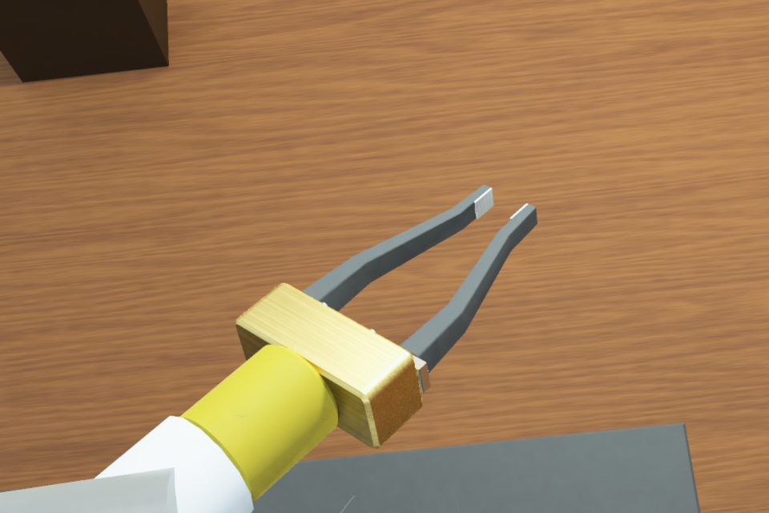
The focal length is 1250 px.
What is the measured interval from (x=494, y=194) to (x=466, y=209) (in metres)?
1.16

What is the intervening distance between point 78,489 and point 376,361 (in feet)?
0.49

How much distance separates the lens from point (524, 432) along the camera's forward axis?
68.12 inches

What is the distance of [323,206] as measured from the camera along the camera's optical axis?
1870 millimetres

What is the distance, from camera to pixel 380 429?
604mm

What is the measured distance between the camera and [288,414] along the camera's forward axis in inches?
23.24

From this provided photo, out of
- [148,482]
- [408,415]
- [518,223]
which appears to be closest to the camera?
[148,482]

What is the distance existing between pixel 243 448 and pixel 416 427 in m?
1.18

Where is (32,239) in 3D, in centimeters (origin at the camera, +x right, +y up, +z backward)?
(-52.9, 2.6, -188.5)

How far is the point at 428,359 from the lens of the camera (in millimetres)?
625

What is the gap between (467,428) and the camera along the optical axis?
1738 mm

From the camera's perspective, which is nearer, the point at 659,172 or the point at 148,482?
the point at 148,482

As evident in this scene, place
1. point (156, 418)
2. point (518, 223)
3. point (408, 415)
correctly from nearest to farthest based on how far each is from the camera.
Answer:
point (408, 415), point (518, 223), point (156, 418)

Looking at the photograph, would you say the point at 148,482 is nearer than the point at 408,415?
Yes

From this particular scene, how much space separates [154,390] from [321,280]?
1.17 metres

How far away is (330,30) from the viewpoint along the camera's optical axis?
197.5 centimetres

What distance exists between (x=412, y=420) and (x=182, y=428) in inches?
46.79

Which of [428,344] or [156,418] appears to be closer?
[428,344]

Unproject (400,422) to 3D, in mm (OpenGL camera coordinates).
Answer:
(8, -82, -616)

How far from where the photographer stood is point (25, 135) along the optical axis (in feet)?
6.39

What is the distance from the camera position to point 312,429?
60.0cm

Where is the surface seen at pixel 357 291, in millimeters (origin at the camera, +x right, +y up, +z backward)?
(-15, -19, -680)

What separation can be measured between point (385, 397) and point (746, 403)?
4.061ft
